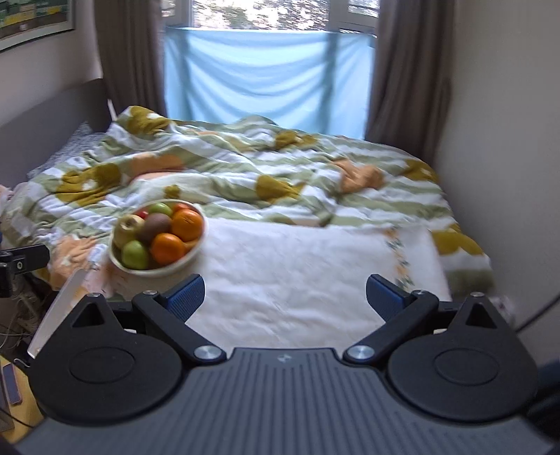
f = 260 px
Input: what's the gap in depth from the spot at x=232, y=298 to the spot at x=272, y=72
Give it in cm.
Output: 101.5 centimetres
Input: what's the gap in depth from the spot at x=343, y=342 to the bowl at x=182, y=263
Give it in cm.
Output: 6.2 centimetres
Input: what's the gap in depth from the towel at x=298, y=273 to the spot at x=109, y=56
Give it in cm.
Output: 72.4 centimetres
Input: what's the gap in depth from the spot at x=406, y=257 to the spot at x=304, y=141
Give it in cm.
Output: 78.9 centimetres
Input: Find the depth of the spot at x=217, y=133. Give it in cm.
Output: 116.9 centimetres
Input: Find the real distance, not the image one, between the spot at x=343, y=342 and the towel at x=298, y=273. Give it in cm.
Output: 13.8 centimetres
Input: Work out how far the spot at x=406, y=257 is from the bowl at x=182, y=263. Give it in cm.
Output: 39.5 centimetres
